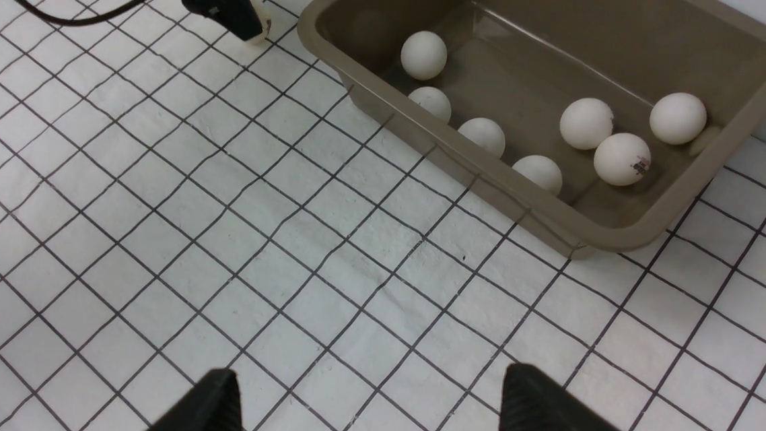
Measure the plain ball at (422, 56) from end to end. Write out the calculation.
Actual span ≈ 4.0 cm
Endpoints: (407, 72), (441, 38)
Span in pixels = √((441 − 407)² + (72 − 38)²) = 48 px
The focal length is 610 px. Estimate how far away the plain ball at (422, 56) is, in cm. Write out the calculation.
Distance from the camera = focal length × actual span / span in pixels = 610 × 4.0 / 48 = 50.8 cm
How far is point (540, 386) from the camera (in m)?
0.104
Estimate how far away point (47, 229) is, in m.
0.503
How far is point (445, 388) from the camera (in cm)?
42.4
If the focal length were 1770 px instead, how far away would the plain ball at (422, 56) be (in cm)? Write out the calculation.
Distance from the camera = focal length × actual span / span in pixels = 1770 × 4.0 / 48 = 147.5 cm
